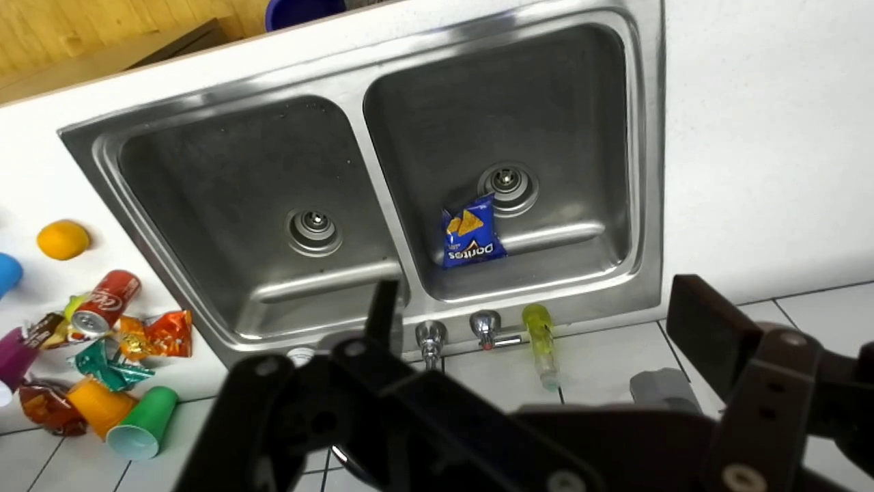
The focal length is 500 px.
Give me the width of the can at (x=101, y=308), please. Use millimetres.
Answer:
Just about 59 millimetres.
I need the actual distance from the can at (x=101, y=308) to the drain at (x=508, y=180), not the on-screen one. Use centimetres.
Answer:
They're about 68.3 centimetres apart.
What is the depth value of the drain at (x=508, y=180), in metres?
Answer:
Roughly 0.865 metres.
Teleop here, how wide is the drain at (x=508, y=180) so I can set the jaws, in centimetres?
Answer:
Roughly 7.6 centimetres.
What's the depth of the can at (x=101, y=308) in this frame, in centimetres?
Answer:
Roughly 77.8 centimetres from the viewpoint.
